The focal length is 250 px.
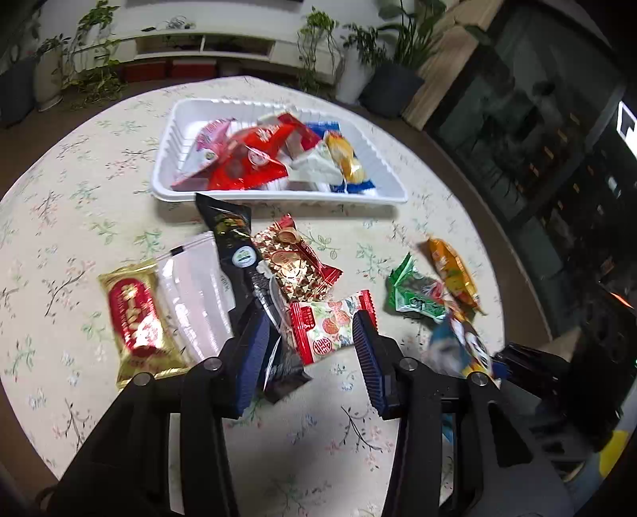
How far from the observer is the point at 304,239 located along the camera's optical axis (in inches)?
9.48

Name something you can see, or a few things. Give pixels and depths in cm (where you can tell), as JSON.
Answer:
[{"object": "brown-red patterned packet", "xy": [295, 263], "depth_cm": 20.4}, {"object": "gold-red packet", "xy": [135, 318], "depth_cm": 12.9}, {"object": "pale clear packet", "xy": [195, 294]}, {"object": "white tray", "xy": [278, 194], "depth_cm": 21.5}, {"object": "red-and-white strawberry packet", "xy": [331, 326], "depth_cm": 18.8}, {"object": "black packet", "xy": [235, 247], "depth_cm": 16.7}]

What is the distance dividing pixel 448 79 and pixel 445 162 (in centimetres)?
90.2

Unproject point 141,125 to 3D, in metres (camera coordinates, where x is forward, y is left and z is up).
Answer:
(0.252, 0.242, 0.187)

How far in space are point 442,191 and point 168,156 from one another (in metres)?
0.457

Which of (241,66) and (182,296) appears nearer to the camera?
(182,296)

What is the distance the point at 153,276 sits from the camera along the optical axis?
0.152 metres

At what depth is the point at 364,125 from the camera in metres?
0.462

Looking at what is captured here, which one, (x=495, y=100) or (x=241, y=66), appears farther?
(x=495, y=100)

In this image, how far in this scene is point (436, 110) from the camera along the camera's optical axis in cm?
205.1

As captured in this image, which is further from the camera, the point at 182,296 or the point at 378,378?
the point at 182,296

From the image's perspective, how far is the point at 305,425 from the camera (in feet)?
0.490

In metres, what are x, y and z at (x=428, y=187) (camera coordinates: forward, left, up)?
(0.406, -0.218, 0.128)

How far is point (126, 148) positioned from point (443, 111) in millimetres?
2867

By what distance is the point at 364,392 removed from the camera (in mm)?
177

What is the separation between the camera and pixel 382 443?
0.506 ft

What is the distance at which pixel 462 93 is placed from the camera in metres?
1.828

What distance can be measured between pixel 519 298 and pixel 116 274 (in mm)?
2178
